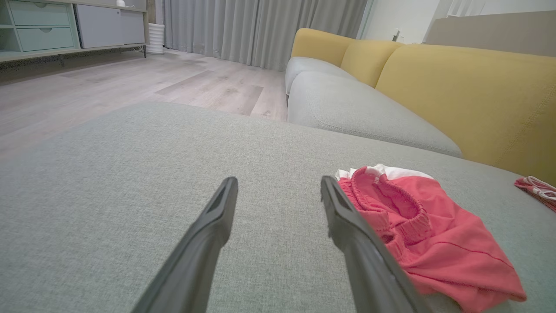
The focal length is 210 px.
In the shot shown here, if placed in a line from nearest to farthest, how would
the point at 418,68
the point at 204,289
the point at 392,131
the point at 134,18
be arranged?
the point at 204,289, the point at 392,131, the point at 418,68, the point at 134,18

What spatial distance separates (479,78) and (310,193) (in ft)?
3.003

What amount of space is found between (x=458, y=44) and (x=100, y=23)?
8.836 feet

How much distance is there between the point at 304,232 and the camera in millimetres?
212

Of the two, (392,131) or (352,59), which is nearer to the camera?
(392,131)

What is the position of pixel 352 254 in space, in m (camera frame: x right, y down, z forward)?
(0.025, 0.030, 0.072)

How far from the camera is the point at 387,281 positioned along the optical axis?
5.7cm

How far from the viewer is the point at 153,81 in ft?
5.757

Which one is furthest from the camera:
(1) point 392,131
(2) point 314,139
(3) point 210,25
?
(3) point 210,25

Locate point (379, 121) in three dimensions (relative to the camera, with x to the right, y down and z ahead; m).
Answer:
(0.340, -0.148, 0.706)

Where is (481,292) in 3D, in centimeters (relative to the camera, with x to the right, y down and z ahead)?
(17.4, 10.9, 17.2)

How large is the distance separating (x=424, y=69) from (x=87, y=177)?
136.4 cm

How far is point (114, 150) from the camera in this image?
0.271 m

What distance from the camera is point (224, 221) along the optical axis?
3.21 inches

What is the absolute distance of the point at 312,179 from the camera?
0.924ft

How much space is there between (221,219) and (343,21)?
3.878 meters

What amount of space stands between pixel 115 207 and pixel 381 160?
14.93 inches

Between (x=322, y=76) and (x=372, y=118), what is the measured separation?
0.700 m

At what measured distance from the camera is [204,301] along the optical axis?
0.206 ft

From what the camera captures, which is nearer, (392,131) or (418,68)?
(392,131)

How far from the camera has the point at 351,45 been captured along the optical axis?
233.5cm

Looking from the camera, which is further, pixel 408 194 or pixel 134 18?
pixel 134 18

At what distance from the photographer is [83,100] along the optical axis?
3.966 ft
